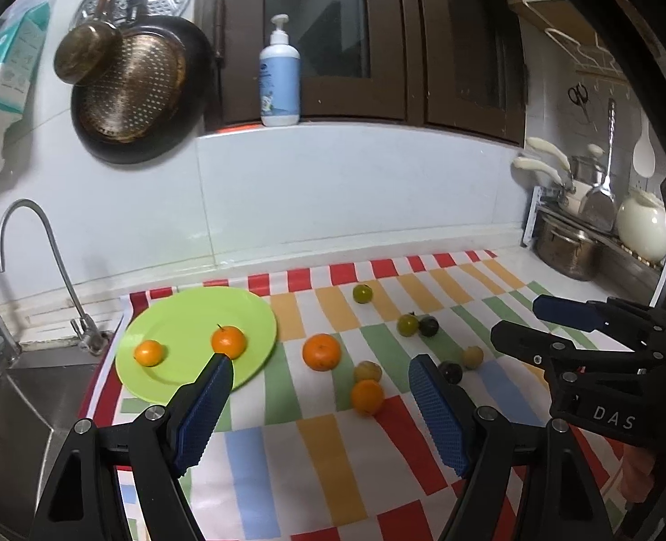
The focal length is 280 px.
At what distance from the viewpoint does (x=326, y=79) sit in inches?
15.56

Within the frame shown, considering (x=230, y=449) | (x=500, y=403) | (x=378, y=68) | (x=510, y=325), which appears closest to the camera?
(x=510, y=325)

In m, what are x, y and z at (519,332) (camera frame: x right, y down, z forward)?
(0.100, 0.031, 0.122)

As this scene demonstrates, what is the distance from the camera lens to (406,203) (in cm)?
47.5

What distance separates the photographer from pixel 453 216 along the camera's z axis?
52.1 cm

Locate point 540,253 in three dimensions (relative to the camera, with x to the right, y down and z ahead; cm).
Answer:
(51.2, -4.9, 54.5)

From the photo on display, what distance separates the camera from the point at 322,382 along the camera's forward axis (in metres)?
0.274

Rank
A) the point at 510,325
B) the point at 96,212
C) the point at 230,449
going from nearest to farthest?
1. the point at 510,325
2. the point at 230,449
3. the point at 96,212

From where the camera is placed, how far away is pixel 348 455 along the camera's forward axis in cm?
19.8

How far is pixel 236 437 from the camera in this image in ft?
0.687

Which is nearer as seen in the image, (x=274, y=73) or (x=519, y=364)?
(x=519, y=364)

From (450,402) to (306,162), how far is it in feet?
1.250

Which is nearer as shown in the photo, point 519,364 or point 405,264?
point 519,364

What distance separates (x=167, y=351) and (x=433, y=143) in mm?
526

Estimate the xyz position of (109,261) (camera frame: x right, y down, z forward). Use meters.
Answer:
(-0.366, -0.020, 0.349)

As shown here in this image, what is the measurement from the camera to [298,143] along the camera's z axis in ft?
1.222

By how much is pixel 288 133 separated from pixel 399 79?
258 mm

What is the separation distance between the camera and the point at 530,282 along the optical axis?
43.6 centimetres

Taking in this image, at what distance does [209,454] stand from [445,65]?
722 millimetres

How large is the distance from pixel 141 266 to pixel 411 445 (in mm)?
450

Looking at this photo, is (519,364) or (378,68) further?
(378,68)

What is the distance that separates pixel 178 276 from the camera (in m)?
0.391

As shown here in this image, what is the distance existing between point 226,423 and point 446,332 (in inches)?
11.24
